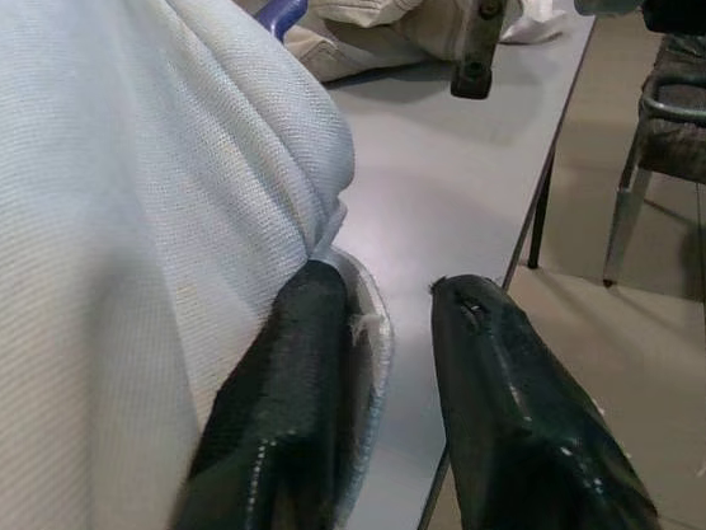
Q: the depth at point column 390, row 214? No need to be exact.
A: Roughly 317 mm.
Q: Work out which of point column 75, row 151 and point column 490, row 251 is closer to the camera.
A: It's point column 75, row 151.
Q: How far away does point column 117, row 270 sit from the point where this was shot? No need to be exact.
A: I'd estimate 71 mm.
